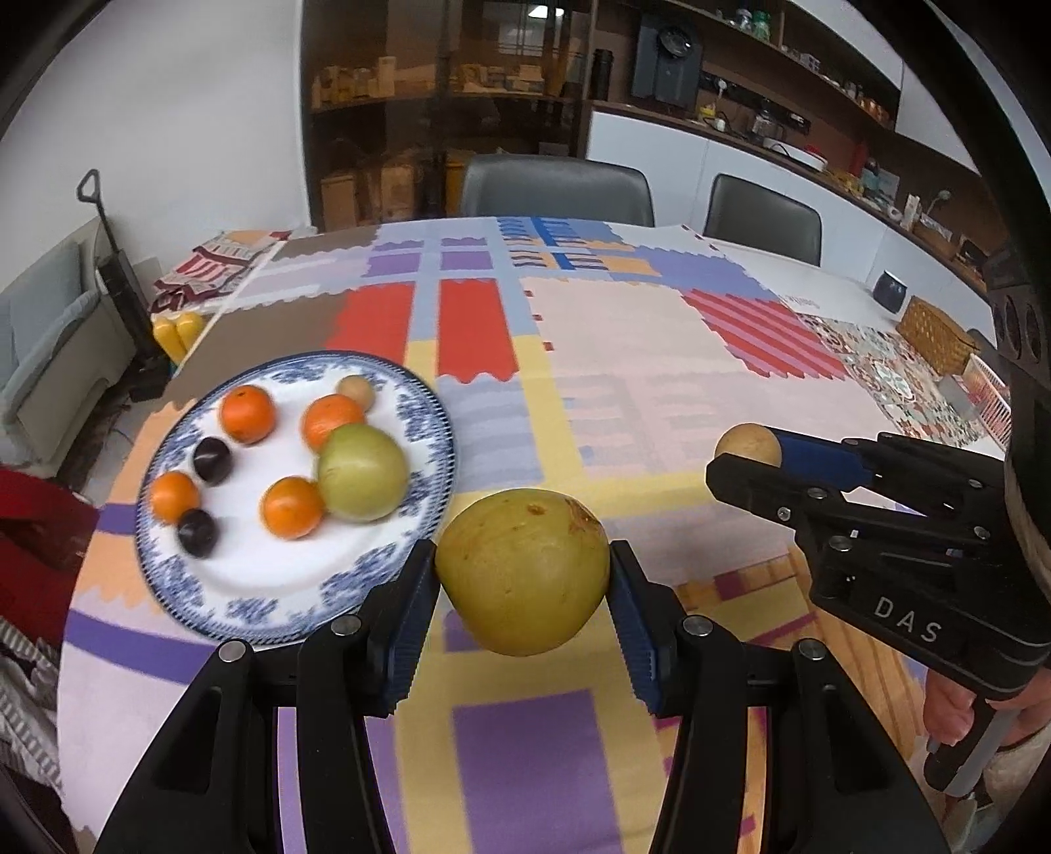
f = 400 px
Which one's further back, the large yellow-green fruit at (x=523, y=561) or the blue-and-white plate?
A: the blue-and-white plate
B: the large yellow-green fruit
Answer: A: the blue-and-white plate
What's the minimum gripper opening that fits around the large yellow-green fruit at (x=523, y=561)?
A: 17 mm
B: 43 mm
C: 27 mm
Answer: B: 43 mm
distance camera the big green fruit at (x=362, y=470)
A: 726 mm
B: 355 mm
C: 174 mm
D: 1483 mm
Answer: C: 174 mm
